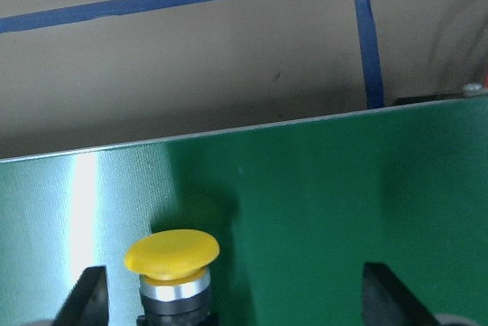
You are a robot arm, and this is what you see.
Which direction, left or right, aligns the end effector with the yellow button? left
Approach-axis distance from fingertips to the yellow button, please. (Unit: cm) approximately 0.8 cm
